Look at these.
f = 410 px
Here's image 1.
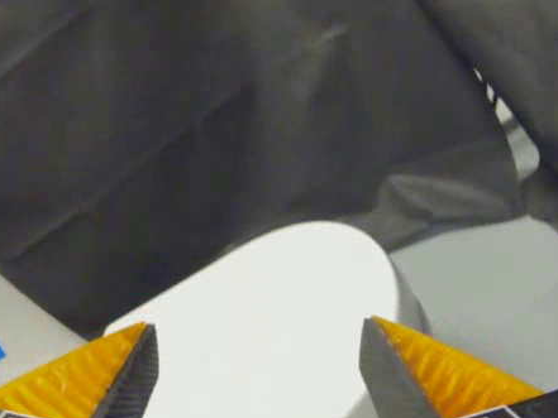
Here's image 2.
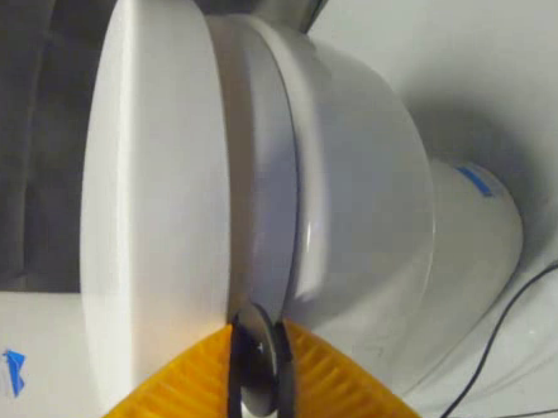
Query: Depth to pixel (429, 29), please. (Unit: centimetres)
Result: 61.6
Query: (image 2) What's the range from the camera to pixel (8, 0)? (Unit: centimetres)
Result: 63.4
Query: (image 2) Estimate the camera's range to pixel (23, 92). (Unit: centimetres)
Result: 78.9
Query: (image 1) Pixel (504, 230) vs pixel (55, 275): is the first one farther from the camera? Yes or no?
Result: no
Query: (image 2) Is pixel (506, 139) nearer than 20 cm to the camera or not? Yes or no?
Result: no
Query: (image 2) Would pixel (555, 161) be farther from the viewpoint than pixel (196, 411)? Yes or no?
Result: yes
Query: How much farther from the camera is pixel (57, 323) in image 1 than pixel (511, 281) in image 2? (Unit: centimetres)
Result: 11.3
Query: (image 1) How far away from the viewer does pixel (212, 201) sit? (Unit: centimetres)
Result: 108.4
